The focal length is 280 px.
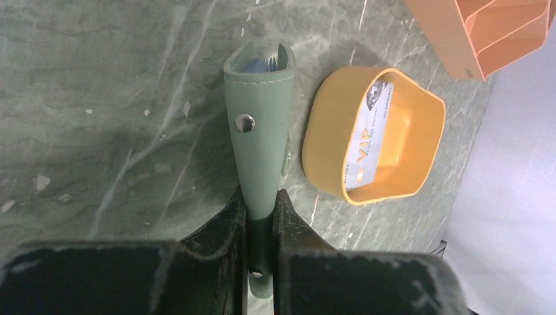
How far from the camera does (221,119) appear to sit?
16.0 centimetres

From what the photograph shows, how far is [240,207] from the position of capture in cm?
11.1

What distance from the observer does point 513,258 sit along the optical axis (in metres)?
0.663

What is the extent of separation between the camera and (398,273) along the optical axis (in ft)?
0.105

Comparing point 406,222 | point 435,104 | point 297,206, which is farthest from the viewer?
point 406,222

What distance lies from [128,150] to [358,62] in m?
0.190

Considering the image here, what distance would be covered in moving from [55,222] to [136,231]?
0.035m

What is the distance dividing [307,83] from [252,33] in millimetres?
59

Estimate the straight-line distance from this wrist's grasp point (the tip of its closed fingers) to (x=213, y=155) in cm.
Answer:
3.9

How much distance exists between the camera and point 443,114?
29.7 centimetres

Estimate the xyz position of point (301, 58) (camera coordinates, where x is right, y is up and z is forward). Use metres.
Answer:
(0.016, 0.067, 0.190)

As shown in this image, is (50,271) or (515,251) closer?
(50,271)

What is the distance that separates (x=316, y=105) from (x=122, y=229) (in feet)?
0.463

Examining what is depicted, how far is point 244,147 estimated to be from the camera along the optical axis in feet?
0.320

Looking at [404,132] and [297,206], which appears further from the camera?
[404,132]

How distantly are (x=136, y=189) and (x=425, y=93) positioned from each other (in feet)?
0.808

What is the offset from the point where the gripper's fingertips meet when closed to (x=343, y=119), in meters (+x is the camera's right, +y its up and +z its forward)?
(0.049, 0.043, 0.033)

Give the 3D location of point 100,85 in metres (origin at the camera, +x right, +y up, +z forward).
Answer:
(-0.072, 0.030, 0.115)

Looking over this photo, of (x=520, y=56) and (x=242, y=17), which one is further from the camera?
(x=520, y=56)

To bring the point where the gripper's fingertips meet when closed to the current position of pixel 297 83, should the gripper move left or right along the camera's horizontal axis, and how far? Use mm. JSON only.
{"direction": "right", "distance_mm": 20}

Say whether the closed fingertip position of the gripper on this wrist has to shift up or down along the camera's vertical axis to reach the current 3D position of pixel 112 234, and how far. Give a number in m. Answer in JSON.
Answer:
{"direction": "down", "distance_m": 0.019}

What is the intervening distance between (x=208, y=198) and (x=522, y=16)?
381 millimetres

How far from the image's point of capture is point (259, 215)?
0.107 m

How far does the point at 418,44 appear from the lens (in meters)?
0.307

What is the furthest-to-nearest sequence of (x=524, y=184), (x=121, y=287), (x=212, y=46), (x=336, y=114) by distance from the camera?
(x=524, y=184) → (x=336, y=114) → (x=212, y=46) → (x=121, y=287)

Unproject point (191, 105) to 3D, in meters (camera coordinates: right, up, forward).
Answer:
(-0.044, 0.028, 0.145)

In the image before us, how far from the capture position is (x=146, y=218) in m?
0.145
